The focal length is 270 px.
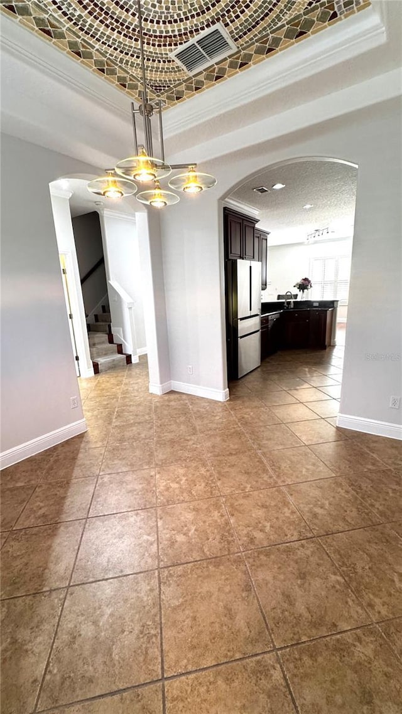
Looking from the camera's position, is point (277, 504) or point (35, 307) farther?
point (35, 307)

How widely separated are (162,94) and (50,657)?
358 cm

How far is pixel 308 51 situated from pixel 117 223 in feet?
15.1

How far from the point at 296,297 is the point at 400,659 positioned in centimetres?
734

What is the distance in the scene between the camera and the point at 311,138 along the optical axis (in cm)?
239

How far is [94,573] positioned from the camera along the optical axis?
4.76ft

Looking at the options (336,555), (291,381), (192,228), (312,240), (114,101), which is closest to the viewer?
(336,555)

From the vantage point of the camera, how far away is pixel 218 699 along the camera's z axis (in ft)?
3.22

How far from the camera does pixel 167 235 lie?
357 centimetres

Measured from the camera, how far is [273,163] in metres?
2.62

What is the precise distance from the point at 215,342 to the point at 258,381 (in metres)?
1.19

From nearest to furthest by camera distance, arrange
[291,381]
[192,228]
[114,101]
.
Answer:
[114,101] → [192,228] → [291,381]

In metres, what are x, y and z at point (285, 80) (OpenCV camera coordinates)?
(0.61, -2.00, 1.99)

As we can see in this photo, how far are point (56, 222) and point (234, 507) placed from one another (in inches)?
185

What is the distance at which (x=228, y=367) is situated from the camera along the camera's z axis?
14.2 ft

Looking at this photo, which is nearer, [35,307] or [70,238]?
[35,307]

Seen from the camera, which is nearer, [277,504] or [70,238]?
[277,504]

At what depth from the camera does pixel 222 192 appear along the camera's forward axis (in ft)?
9.82

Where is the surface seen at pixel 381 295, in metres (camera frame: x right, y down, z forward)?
(1.57, -0.53, 2.38)

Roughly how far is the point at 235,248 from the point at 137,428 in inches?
113

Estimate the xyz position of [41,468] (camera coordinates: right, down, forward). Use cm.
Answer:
(-136, 96, 236)

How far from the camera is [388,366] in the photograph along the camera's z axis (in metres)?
2.46

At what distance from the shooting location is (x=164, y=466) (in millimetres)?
2324
